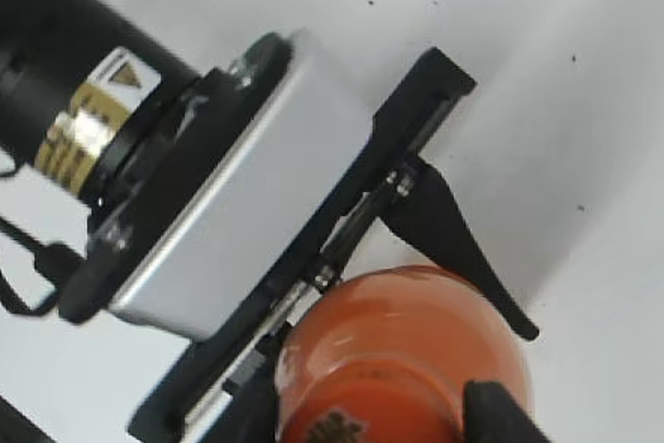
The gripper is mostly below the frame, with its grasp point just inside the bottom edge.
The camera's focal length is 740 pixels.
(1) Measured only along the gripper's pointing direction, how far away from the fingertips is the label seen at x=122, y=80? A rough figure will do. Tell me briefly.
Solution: Approximately 12 cm.
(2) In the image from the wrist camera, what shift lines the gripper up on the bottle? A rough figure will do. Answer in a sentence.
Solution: It needs 0 cm to the left and 1 cm up.
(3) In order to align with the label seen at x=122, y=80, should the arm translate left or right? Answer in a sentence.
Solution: The answer is left.
